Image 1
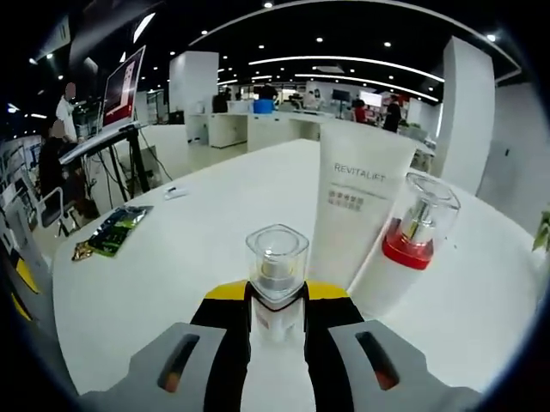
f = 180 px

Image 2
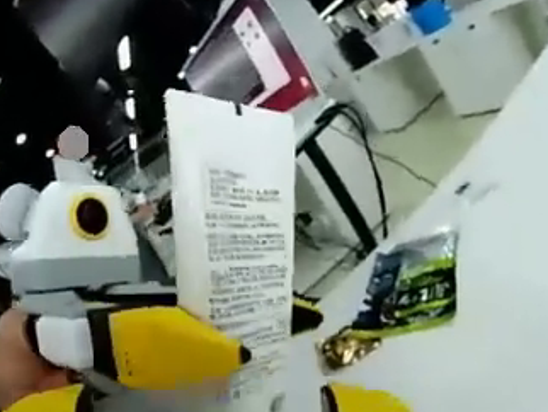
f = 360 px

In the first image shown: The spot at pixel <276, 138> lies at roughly 2.6 m from the camera.
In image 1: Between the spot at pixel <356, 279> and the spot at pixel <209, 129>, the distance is 3.8 m.
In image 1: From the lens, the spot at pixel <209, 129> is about 3.3 m away.
